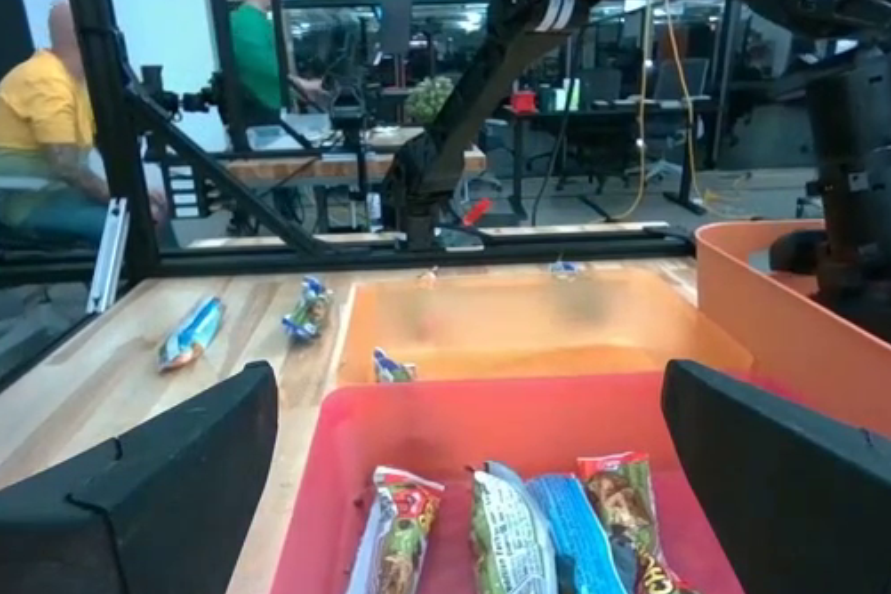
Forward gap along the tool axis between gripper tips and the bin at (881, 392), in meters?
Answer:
0.125 metres
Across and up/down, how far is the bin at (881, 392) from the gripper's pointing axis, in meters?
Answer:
0.184 metres right, 0.071 metres down
